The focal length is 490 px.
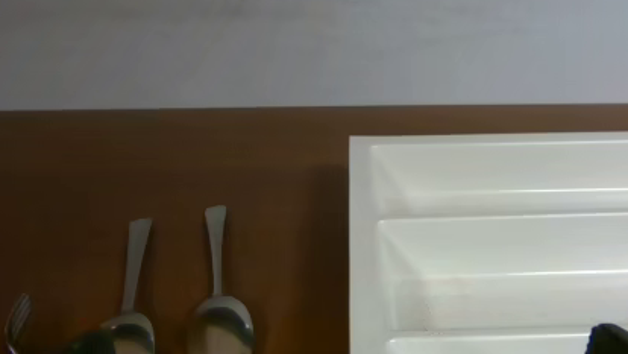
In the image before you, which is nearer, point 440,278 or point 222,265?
point 440,278

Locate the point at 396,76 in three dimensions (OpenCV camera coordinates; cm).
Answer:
(10.3, -12.4, 60.4)

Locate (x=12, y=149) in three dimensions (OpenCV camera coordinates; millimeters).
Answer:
(-339, -31, 584)

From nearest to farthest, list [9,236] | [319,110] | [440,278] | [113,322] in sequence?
[113,322] < [440,278] < [9,236] < [319,110]

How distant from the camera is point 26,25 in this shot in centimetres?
62.5

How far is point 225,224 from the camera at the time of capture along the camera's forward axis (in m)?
0.43

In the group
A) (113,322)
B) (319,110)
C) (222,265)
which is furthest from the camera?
(319,110)

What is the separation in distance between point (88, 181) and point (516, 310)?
1.364 ft

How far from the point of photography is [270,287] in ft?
1.18

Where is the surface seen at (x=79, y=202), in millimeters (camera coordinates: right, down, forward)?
(-217, 24, 478)

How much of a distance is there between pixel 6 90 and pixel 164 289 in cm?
46.2

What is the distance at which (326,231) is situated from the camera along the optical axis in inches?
16.20

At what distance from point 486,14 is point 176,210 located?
40.3cm

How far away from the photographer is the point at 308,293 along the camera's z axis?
35.0 cm

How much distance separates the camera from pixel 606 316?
0.31 meters

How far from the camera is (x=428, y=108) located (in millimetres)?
610

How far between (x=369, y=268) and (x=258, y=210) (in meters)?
0.17

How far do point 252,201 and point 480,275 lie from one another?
0.700 feet

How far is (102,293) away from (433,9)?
44.6 cm

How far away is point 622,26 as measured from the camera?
1.780ft

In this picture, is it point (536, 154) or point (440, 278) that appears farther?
point (536, 154)

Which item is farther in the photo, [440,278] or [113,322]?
[440,278]

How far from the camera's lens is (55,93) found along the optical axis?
0.67 meters
